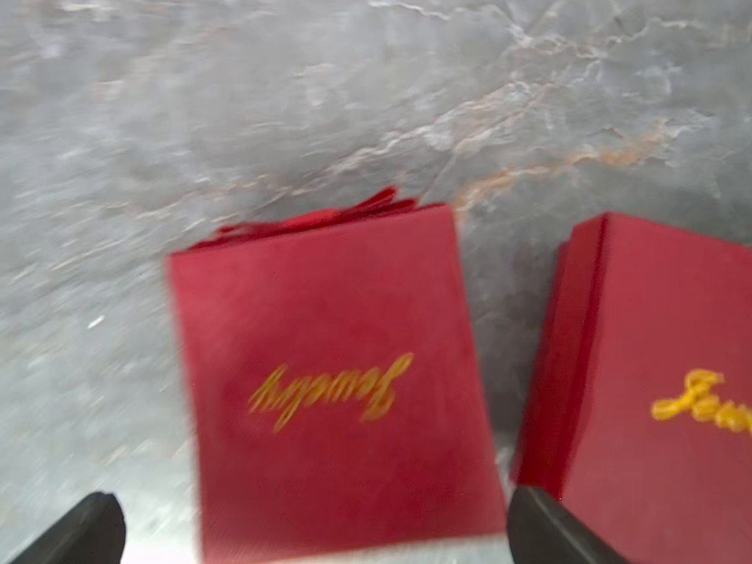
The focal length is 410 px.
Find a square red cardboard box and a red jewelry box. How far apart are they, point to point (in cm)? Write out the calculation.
Square red cardboard box: pixel (345, 433), depth ≈ 11.2 cm
Red jewelry box: pixel (741, 472), depth ≈ 10.4 cm
Gap in the image plane ≈ 9.9 cm
Depth gap = 11.2 − 10.4 = 0.8 cm
Total distance = √(gap in the image plane² + depth gap²) = √(9.9² + 0.8²) = 9.9 cm
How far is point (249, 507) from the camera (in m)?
0.112
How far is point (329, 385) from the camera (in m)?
0.114
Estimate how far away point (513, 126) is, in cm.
15.2
